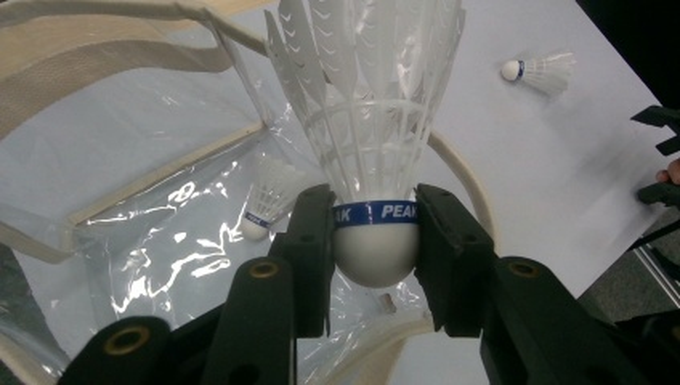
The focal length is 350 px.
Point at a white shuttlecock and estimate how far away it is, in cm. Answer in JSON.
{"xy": [544, 72], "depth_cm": 45.3}
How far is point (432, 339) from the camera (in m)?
0.356
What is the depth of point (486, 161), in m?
0.435
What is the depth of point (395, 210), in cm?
9.2
